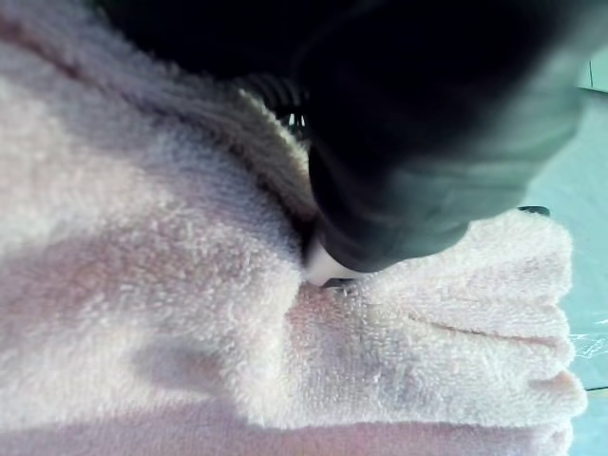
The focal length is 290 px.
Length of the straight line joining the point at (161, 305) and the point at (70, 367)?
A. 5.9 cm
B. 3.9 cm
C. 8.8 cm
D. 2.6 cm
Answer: B.
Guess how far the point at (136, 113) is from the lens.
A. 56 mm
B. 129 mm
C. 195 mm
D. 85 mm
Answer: D.
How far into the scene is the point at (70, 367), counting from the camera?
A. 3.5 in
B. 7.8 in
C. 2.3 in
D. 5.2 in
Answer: A.
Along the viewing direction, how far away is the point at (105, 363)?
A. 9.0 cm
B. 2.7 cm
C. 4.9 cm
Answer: A.
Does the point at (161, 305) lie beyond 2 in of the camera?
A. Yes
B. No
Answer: A.
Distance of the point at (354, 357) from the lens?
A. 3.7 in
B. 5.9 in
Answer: A.
